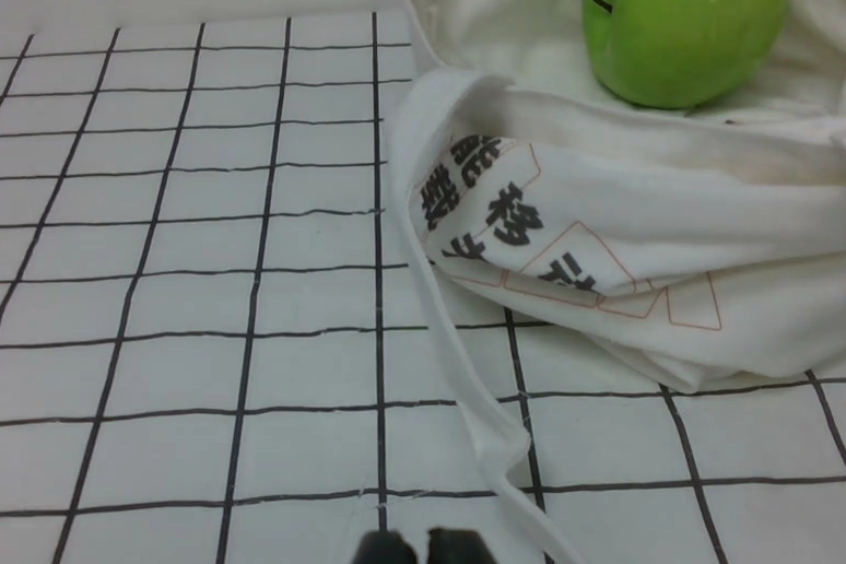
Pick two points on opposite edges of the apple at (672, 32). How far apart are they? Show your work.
Real span ≈ 6.9 cm
Edges: (583, 32), (779, 32)
Apparent span = 779 − 583 = 196 px
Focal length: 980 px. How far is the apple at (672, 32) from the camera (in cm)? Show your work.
Distance = focal length × real span ÷ apparent span = 980 × 6.9 ÷ 196 = 34.5 cm
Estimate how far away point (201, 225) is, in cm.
40.3
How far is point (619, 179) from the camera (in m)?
0.282
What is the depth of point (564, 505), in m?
0.291
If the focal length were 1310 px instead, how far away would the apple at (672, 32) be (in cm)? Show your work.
Distance = focal length × real span ÷ apparent span = 1310 × 6.9 ÷ 196 = 46.1 cm
